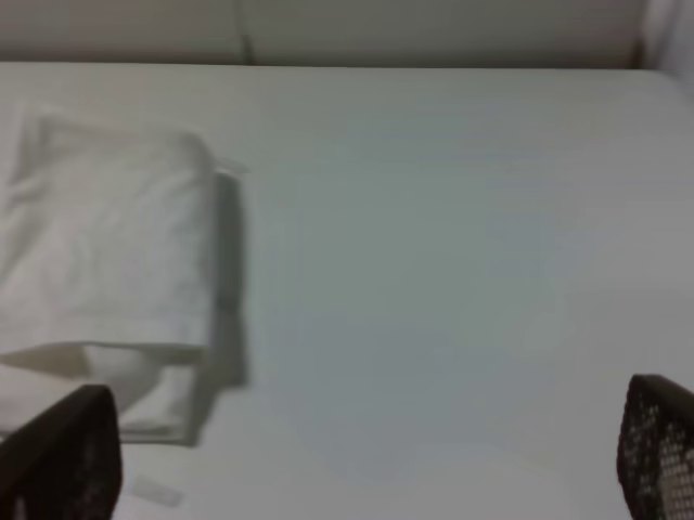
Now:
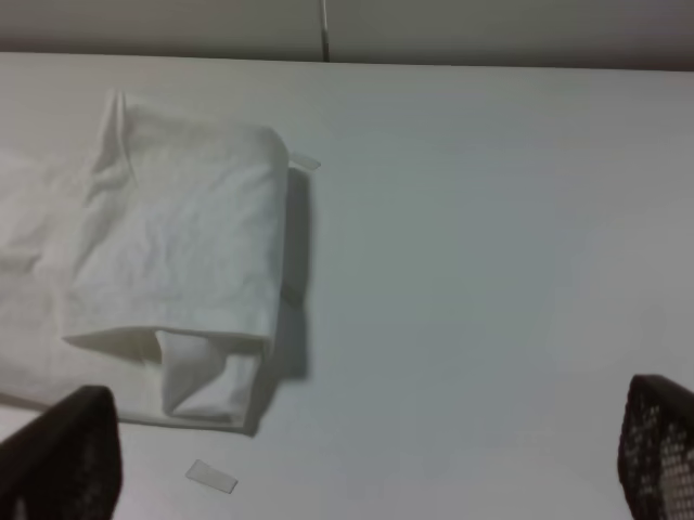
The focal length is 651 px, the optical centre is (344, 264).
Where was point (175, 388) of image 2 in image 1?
hidden
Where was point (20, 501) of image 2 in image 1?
on the gripper
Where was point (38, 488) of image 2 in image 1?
on the gripper
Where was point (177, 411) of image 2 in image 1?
hidden
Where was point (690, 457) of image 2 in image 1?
on the gripper
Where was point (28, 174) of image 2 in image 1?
out of view
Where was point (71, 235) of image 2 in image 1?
out of view
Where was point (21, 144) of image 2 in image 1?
out of view
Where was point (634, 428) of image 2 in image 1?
on the gripper
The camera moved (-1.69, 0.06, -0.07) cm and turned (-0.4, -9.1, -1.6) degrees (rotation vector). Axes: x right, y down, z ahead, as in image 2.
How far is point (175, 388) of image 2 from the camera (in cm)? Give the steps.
Match in image 1: hidden, so can't triangulate
Estimated depth ≈ 37.1 cm
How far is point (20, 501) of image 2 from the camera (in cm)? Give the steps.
Match in image 1: it moves with the camera, so can't triangulate
Estimated depth ≈ 8.8 cm
